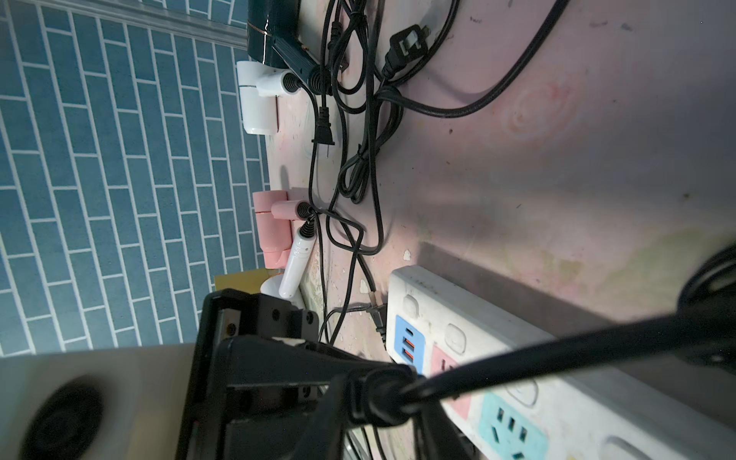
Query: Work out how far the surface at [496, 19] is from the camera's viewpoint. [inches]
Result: About 5.9 in.
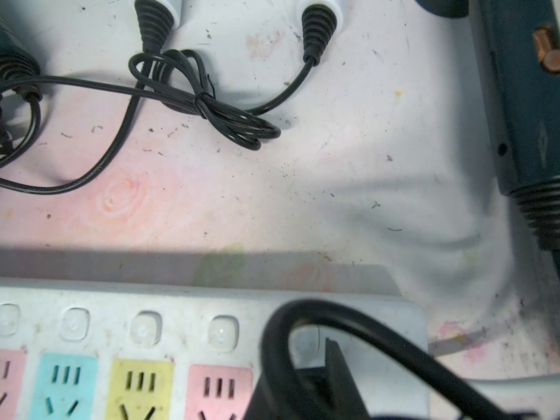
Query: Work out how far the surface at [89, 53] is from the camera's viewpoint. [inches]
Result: About 8.3 in.
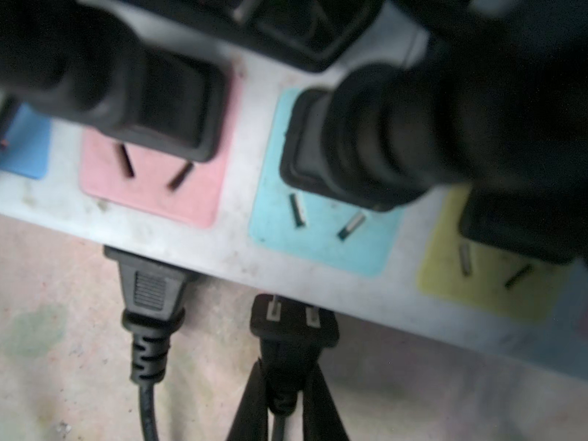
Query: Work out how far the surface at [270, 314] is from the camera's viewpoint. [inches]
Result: About 3.1 in.
